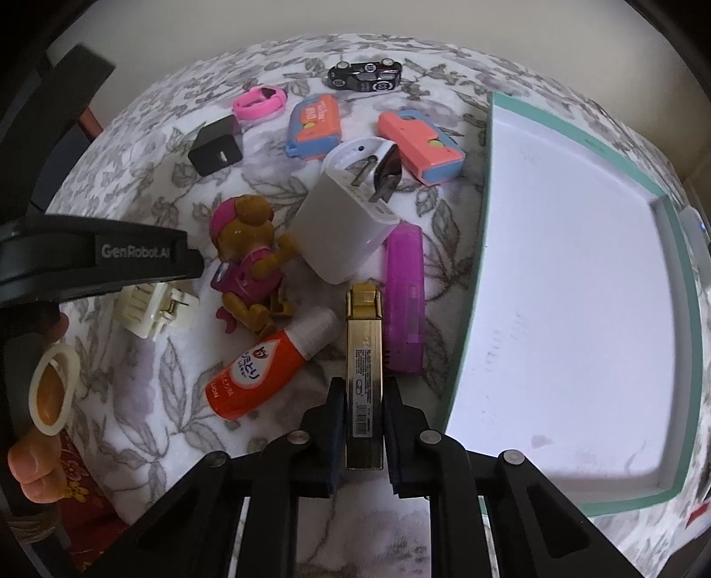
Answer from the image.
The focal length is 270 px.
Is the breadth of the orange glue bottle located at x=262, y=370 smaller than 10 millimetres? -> no
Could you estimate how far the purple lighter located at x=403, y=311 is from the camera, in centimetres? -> approximately 13 centimetres
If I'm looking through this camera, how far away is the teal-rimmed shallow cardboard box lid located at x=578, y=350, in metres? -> approximately 0.12 metres
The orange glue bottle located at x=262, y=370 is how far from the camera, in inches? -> approximately 5 inches
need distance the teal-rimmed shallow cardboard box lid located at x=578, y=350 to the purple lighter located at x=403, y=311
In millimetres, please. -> approximately 110 millimetres
